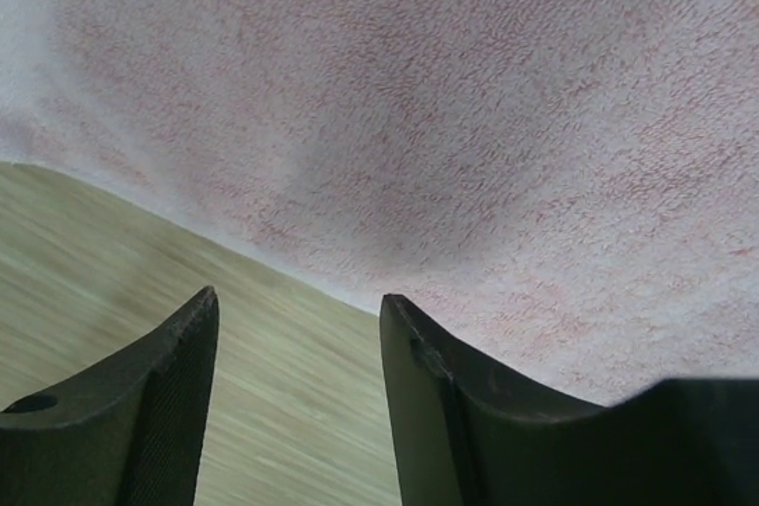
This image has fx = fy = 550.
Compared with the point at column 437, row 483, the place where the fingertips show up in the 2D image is higher.
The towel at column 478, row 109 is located 7 cm from the end effector's fingertips.
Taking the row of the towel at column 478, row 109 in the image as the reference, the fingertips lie below it.
